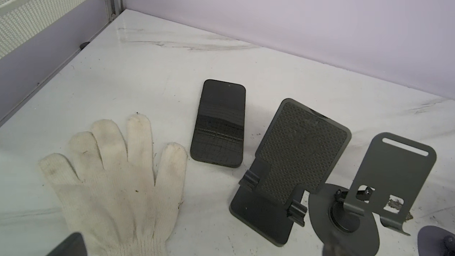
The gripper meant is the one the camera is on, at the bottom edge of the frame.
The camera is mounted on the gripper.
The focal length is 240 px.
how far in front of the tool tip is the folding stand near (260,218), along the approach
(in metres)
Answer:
0.133m
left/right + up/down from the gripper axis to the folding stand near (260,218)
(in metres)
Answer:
Right by 0.060m / down by 0.141m
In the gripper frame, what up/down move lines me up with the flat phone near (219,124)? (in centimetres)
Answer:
Down by 9.6cm
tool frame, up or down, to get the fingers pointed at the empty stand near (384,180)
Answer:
Down
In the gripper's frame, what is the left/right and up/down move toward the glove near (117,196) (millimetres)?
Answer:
Left by 101mm / down by 117mm
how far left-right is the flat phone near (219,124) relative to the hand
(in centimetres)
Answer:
Right by 1.7cm
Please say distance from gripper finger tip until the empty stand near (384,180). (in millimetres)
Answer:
229mm
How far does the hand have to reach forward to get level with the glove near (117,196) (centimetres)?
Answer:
14.0cm
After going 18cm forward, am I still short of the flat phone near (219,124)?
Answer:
Yep
